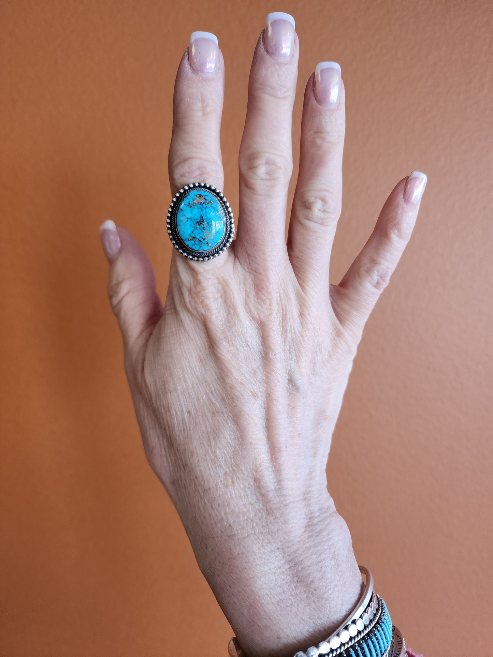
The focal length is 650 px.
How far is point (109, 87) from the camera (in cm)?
29.3
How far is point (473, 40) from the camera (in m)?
0.295
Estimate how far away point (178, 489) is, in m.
0.239
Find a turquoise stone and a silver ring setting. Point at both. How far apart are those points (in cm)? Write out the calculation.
Turquoise stone: at (200, 220), depth ≈ 22.0 cm
Silver ring setting: at (200, 222), depth ≈ 22.1 cm
Gap in the image plane ≈ 0.1 cm
Depth gap = 22.1 − 22.0 = 0.1 cm
Straight-line distance = √(gap in the image plane² + depth gap²) = √(0.1² + 0.1²) = 0.1 cm
